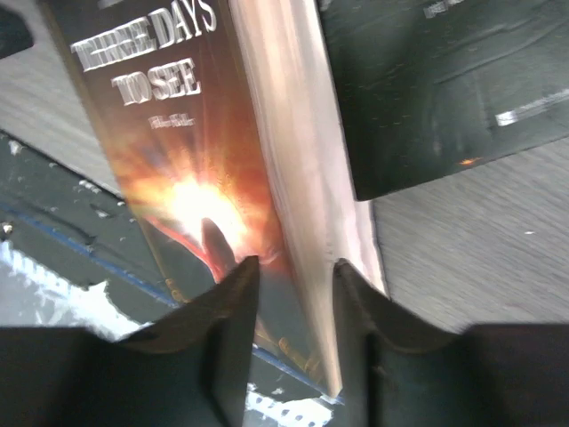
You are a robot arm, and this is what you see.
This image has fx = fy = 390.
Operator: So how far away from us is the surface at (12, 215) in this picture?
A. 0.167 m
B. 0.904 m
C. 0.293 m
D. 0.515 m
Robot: C
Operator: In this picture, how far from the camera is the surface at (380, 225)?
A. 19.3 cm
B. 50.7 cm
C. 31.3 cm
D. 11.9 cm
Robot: A
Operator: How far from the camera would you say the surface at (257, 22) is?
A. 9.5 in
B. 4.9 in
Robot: B
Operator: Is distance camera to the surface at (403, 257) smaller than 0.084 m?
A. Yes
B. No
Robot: B
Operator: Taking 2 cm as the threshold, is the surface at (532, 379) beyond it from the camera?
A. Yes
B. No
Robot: A
